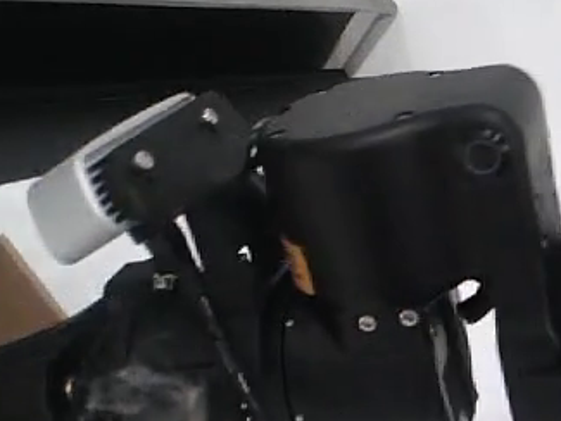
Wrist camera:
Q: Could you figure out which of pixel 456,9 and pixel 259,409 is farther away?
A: pixel 456,9
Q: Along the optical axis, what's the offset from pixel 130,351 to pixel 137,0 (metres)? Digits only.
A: 0.300
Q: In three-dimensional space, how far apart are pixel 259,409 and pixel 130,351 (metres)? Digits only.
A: 0.045
